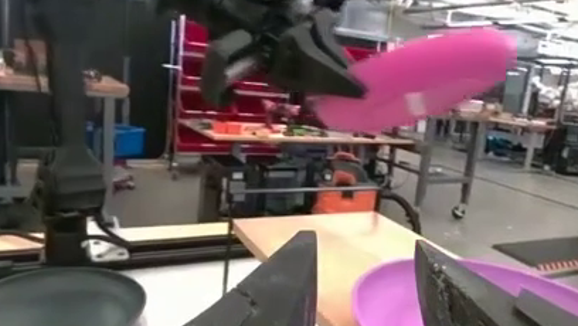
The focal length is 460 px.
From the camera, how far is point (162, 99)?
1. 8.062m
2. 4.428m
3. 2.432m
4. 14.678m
2
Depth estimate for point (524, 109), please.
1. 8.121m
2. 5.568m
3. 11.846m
2
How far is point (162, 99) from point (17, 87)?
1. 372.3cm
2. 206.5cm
2
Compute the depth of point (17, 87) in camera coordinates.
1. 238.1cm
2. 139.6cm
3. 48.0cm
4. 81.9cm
1
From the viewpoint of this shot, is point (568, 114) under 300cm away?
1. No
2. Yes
1
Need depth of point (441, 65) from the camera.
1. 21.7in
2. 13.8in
2
